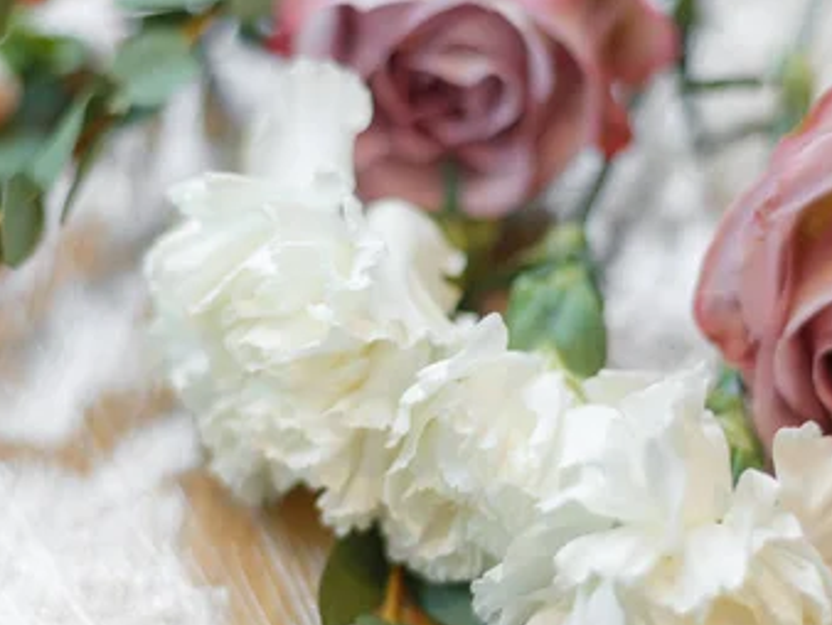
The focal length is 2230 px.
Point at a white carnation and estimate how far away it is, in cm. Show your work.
Position in the image: (299, 311)
Edges: (299, 65), (338, 527)
Span in the image = sqrt((338 - 299)**2 + (527 - 65)**2) = 464 px
Real span ~ 6.0 cm
Depth = focal length * real span / span in the image = 2230 * 6.0 / 464 = 28.8 cm
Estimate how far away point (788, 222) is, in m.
0.284
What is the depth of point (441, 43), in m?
0.329
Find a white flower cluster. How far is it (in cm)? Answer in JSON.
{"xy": [503, 453], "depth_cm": 27.7}
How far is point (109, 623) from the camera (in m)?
0.301
